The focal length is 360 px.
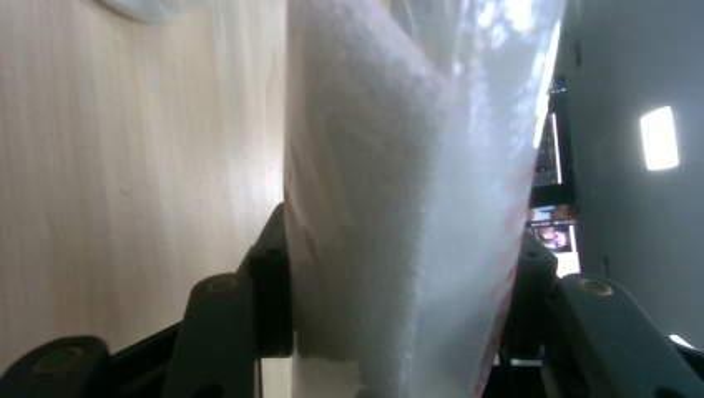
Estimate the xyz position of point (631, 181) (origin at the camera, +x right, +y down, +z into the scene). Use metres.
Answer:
(1.682, -0.105, 2.144)

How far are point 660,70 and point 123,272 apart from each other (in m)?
3.01

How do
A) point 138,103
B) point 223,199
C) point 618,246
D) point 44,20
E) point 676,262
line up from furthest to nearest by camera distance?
point 618,246, point 676,262, point 223,199, point 138,103, point 44,20

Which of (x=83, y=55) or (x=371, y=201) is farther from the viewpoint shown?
(x=83, y=55)

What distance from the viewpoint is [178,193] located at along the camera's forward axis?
0.17m

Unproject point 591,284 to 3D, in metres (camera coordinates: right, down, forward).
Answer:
(0.046, 0.016, 0.068)

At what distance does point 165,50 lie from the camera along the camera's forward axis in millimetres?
177

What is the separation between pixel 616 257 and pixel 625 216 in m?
0.26

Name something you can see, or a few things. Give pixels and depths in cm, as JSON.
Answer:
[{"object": "white granular powder", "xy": [399, 218], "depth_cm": 6.0}]

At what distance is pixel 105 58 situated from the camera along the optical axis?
147 millimetres

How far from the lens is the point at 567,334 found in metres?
0.06

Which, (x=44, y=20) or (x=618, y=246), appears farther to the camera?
(x=618, y=246)

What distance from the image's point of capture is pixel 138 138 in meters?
0.16

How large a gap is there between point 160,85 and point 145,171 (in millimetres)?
45

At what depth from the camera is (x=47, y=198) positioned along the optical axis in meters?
0.12

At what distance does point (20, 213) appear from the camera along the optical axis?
0.11 meters

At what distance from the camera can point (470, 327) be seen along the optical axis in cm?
6.8

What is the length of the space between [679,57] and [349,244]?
301.4 centimetres
